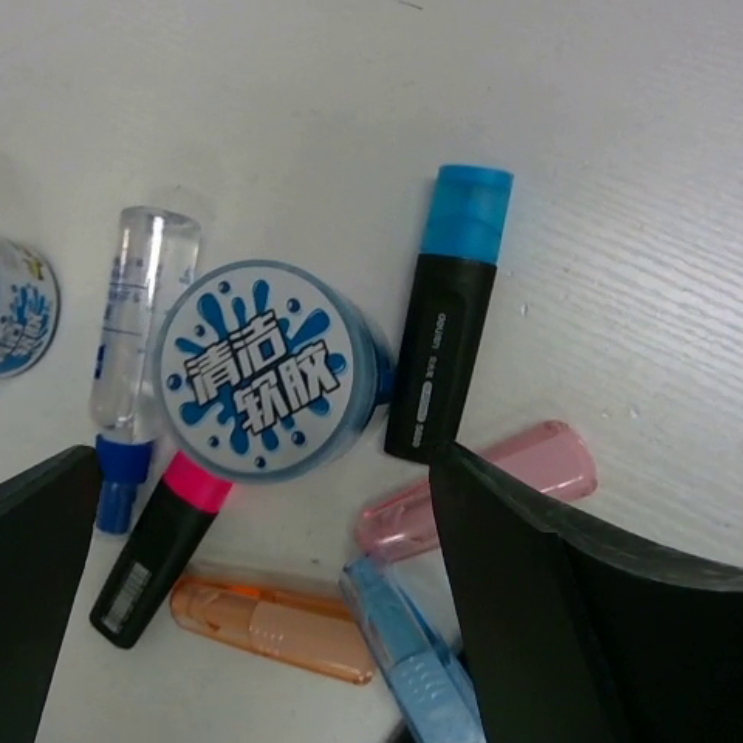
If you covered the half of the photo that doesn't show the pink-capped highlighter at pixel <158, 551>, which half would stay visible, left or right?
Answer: Left.
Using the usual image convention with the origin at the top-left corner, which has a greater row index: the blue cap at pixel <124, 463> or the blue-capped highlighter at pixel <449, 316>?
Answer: The blue cap.
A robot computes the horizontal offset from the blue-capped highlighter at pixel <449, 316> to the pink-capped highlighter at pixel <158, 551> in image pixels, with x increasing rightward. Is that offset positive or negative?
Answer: Negative.
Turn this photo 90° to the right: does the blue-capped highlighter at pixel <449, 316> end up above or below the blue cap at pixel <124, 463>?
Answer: Below.
